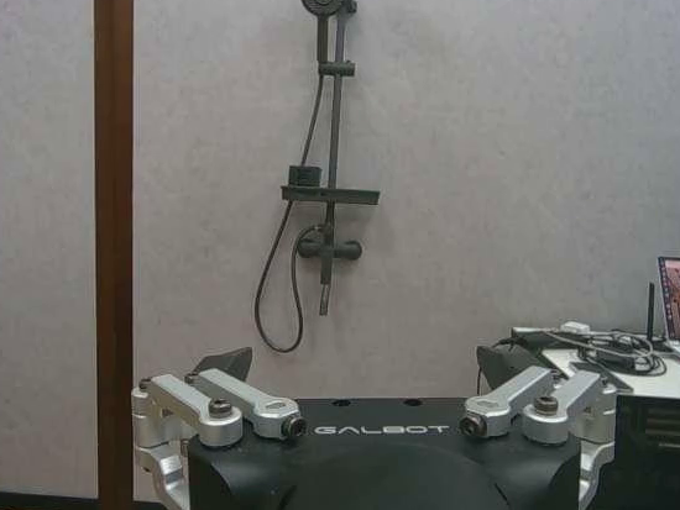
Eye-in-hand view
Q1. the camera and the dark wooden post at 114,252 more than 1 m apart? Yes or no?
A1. No.

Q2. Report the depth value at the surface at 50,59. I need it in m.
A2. Close to 1.5 m.

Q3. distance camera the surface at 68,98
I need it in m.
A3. About 1.5 m.

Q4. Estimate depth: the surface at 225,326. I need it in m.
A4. 1.5 m, roughly.

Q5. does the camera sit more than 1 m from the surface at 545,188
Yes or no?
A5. Yes.

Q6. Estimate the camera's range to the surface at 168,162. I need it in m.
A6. About 1.5 m from the camera.

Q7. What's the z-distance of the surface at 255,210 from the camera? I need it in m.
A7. Looks like 1.5 m.

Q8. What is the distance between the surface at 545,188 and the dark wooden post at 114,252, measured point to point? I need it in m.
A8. Looks like 1.2 m.

